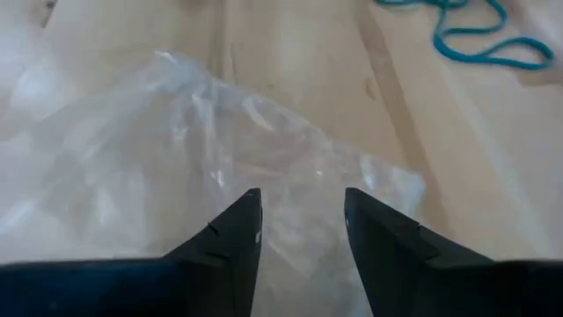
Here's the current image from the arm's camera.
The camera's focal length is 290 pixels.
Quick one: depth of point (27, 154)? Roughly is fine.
The depth is 6 in.
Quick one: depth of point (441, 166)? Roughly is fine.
The depth is 6 in.
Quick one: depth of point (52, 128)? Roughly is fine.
The depth is 6 in.
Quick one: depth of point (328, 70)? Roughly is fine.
The depth is 7 in.
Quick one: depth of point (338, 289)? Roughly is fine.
The depth is 5 in.
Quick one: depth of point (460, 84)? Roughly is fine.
The depth is 7 in.
